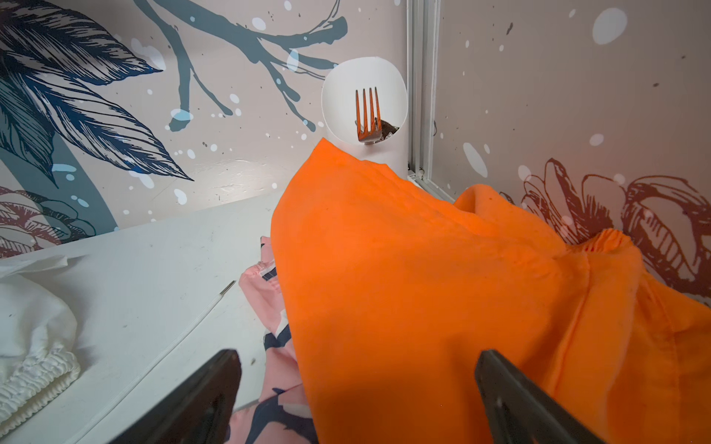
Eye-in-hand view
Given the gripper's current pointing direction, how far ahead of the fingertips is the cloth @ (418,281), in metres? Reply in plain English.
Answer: Projected onto the approach axis, the distance from the fingertips to the cloth @ (418,281) comes to 0.066 metres.
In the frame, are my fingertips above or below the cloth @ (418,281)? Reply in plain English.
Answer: The fingertips appear below the cloth @ (418,281) in the frame.
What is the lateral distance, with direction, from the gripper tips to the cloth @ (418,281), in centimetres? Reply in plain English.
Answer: The arm's lateral step to align the jaws with the cloth @ (418,281) is 4.0 centimetres right.
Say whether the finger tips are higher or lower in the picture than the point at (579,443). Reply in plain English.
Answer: The finger tips are higher in the picture.
